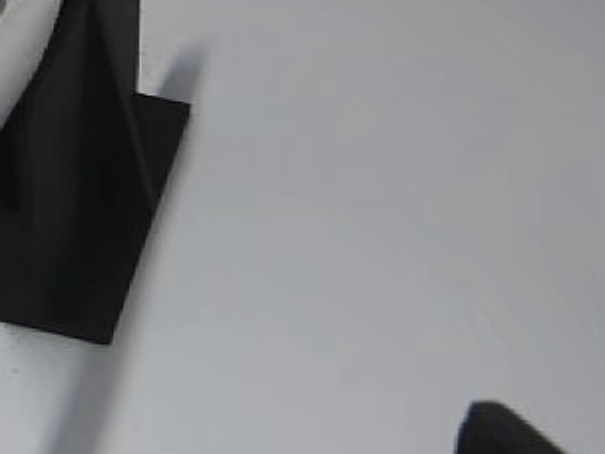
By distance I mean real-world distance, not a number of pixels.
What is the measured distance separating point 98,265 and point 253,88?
151mm

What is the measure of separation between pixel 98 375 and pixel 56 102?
0.378 feet

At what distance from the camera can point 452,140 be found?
52.7 cm

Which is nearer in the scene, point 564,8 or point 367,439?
point 367,439

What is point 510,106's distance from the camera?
552mm

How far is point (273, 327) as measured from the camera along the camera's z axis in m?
0.43

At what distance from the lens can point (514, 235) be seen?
0.49 metres

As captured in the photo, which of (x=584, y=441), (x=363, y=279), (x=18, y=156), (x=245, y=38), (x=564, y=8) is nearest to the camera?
(x=18, y=156)

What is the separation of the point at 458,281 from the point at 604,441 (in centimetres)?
9.4

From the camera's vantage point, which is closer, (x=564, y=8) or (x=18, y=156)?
(x=18, y=156)

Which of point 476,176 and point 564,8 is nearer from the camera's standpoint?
point 476,176

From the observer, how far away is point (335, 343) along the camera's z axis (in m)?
0.43

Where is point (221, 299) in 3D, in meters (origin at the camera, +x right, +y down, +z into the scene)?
(-0.036, 0.032, 0.434)

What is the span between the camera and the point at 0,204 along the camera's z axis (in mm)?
351

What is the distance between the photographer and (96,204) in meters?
0.45

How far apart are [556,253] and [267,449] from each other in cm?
18.3

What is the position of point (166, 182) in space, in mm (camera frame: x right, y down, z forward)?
(-67, -22, 475)

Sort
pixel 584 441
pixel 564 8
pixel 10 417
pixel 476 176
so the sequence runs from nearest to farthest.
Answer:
pixel 10 417 < pixel 584 441 < pixel 476 176 < pixel 564 8

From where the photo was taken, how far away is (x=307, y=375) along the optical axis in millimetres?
414

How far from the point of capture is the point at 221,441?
15.21 inches

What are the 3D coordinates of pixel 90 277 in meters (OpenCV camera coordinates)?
(-0.094, 0.022, 0.424)

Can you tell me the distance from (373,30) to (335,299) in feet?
0.66

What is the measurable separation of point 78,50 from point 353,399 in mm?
180
